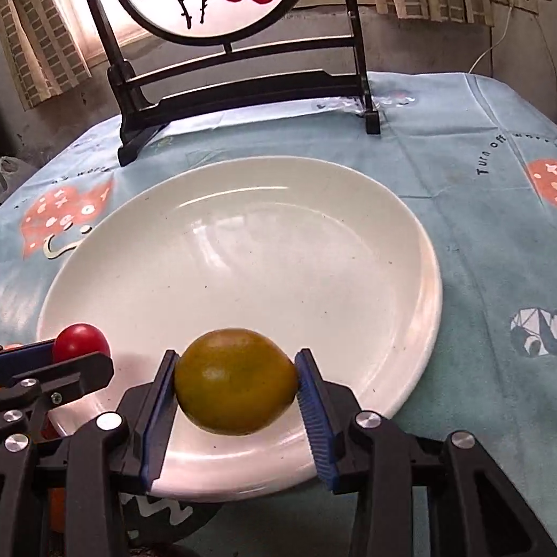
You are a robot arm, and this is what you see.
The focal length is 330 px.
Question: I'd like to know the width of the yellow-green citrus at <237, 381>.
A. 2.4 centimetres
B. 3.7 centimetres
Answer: B. 3.7 centimetres

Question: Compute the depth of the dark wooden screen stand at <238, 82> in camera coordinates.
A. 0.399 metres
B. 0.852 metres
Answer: A. 0.399 metres

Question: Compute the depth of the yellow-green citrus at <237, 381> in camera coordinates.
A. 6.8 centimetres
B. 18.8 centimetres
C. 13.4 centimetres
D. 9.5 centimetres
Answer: D. 9.5 centimetres

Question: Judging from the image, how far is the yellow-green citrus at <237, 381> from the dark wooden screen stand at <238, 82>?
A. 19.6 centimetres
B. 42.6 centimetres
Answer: B. 42.6 centimetres

